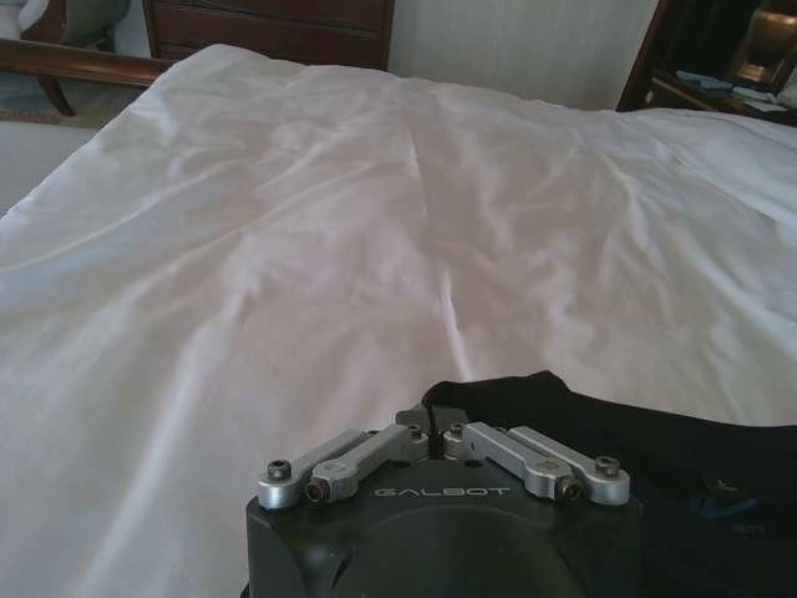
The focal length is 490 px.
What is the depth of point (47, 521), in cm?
25.3
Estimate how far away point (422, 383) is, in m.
0.370
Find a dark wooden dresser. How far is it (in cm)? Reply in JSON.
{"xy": [311, 31], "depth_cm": 225.6}
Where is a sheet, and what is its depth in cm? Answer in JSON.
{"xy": [287, 246], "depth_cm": 49.1}
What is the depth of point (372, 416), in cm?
34.1
